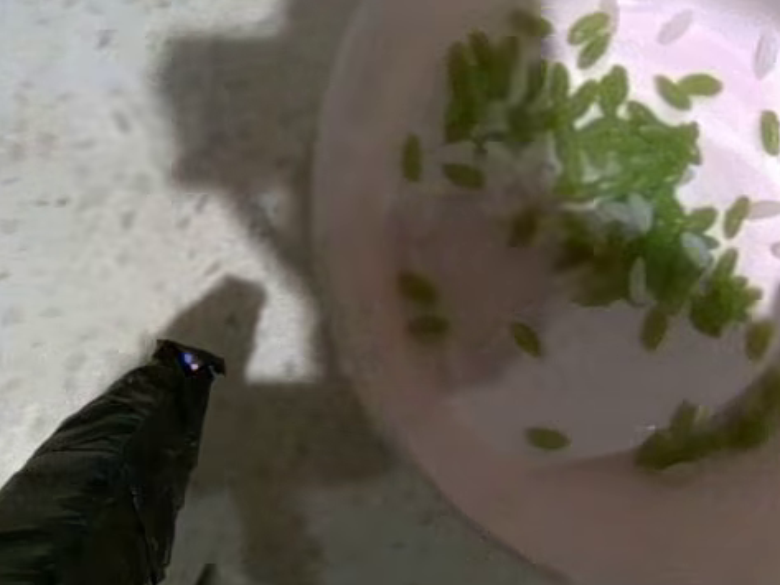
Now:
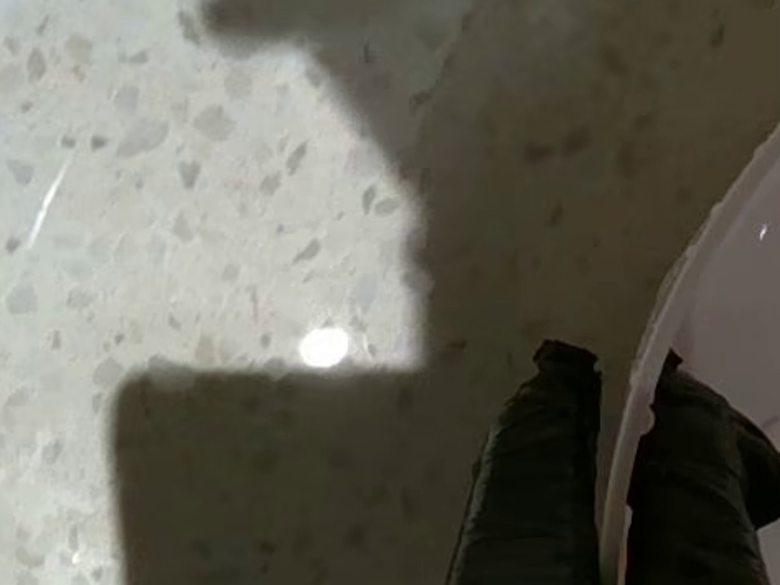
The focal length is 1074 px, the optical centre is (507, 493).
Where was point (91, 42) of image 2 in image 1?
[54, 135]
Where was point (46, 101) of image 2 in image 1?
[24, 176]
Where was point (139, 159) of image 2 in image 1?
[91, 211]
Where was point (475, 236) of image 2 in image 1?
[329, 249]
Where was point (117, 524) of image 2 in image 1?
hidden
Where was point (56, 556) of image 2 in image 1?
hidden
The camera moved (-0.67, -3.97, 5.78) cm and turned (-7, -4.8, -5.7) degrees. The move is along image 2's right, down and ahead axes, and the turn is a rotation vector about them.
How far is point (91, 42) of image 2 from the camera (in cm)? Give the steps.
Same point in image 1: (54, 135)
Lens distortion: too large to triangulate
Depth ~ 13.1 cm
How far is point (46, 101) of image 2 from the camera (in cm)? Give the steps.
Same point in image 1: (24, 176)
Lens distortion: too large to triangulate
Depth ~ 13.2 cm
